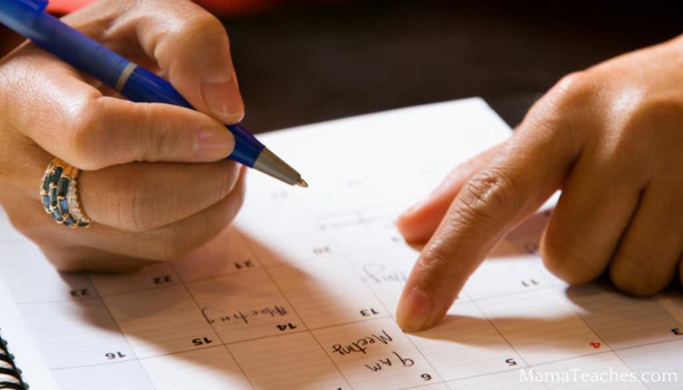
Along whichever side is longest, how long is the blue gemstone ring at (x=63, y=195)? 2.1 centimeters.
